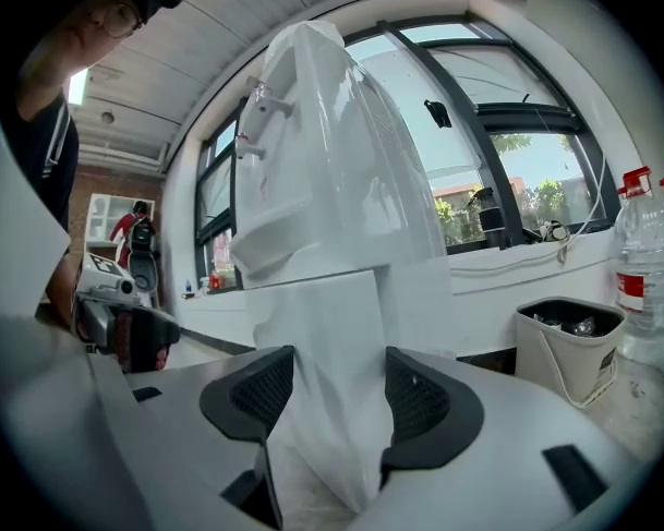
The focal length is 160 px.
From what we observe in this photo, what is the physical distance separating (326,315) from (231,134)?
2.402 meters

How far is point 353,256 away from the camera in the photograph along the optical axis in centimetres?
9.5

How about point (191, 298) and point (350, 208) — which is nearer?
point (350, 208)

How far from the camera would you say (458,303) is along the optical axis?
36.5 cm

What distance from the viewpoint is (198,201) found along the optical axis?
1.681m

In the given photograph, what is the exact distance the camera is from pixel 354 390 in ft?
0.295

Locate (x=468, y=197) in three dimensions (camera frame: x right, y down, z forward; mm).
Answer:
(631, -320, 604)

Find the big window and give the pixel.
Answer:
(506,155)

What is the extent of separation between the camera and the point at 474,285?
1.130 feet

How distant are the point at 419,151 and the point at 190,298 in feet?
7.021

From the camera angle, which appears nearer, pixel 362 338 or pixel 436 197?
pixel 362 338

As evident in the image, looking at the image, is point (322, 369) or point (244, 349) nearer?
point (322, 369)

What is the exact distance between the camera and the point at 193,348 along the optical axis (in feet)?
3.540

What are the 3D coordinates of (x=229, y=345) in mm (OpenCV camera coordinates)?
(-639, 490, 877)

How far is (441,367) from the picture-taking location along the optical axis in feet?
0.195

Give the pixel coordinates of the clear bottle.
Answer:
[648,285]

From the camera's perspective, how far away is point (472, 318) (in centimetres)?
34.5

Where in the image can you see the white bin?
[570,346]

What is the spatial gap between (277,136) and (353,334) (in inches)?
9.16

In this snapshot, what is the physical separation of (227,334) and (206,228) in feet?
4.116
